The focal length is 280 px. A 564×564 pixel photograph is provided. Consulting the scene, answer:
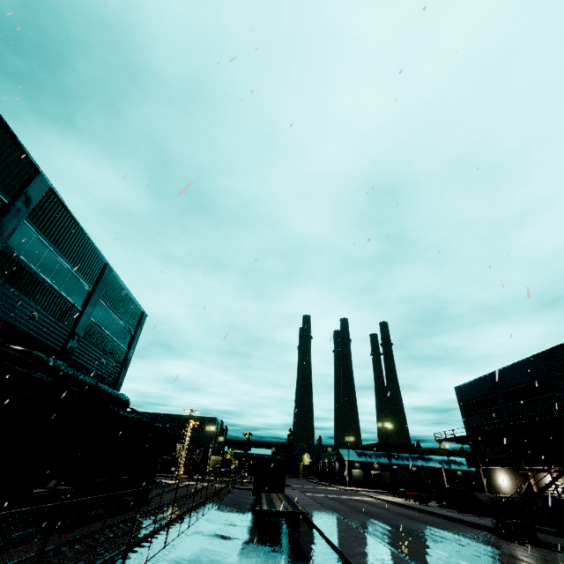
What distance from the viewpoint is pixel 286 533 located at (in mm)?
16750

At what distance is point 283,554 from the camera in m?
12.6

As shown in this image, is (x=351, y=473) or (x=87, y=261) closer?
(x=87, y=261)

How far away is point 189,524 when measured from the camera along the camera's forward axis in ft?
47.0

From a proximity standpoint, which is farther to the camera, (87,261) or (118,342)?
(118,342)

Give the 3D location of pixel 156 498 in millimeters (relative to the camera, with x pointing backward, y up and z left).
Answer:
(-23453, -17993, 10444)

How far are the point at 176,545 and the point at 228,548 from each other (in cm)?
232

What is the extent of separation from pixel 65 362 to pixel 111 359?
5696 millimetres

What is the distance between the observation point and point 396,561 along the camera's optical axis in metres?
10.9

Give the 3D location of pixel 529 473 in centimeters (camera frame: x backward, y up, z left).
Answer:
(-3055, -2076, -2678)

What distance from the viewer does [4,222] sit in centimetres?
1316

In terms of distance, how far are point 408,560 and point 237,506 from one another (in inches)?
773

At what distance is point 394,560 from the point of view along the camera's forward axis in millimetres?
11039

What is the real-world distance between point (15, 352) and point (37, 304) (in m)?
3.10

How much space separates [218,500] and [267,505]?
1405 centimetres

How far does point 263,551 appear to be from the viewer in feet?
42.2

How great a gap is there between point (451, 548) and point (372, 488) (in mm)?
68263

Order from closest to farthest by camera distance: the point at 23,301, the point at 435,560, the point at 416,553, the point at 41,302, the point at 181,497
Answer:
the point at 435,560 → the point at 416,553 → the point at 23,301 → the point at 41,302 → the point at 181,497

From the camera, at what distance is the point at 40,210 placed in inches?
603

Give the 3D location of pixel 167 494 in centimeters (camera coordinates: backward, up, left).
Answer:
(-2641, -1993, 1069)

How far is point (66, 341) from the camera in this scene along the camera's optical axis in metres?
18.0

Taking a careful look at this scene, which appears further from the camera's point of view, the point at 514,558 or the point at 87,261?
the point at 87,261

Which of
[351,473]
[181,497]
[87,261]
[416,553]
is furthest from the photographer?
[351,473]
